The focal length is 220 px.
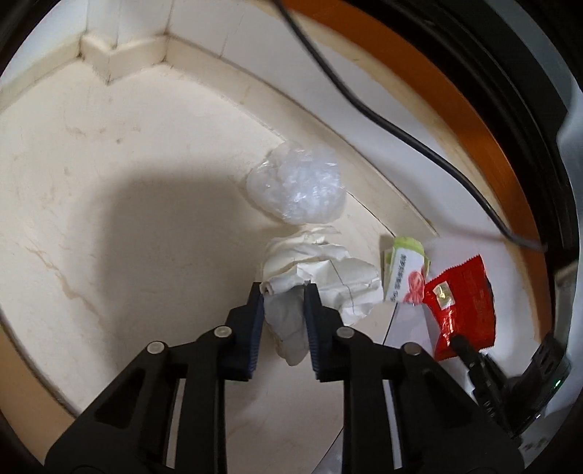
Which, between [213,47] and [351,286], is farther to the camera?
[213,47]

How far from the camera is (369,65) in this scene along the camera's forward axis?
13.7 centimetres

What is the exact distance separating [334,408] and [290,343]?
0.246 feet

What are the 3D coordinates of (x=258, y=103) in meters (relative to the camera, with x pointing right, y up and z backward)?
(-0.031, 0.130, -0.201)

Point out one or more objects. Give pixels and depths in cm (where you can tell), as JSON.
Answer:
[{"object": "black cable", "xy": [398, 132]}, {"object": "green-and-white fruit packet", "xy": [405, 274], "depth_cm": 17.7}, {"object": "orange wooden strip", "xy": [485, 146]}, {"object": "clear plastic wad", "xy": [297, 190]}, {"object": "crumpled white paper", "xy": [339, 277], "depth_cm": 11.9}]

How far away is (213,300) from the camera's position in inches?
4.88

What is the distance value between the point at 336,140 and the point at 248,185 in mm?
101

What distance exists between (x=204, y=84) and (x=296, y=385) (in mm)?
285

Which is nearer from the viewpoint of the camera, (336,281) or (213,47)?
(336,281)

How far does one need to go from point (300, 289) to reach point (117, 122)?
0.198 m

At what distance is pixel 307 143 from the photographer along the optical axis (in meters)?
0.210

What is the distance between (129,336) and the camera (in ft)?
0.303

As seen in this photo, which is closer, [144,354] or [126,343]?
[144,354]

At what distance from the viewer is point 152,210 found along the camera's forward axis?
0.127 m

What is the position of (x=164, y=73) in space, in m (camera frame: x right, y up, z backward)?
(-0.141, 0.179, -0.179)

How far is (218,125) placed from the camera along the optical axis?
0.584 feet

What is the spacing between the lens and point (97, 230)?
104 mm

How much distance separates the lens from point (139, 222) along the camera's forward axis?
0.120 m
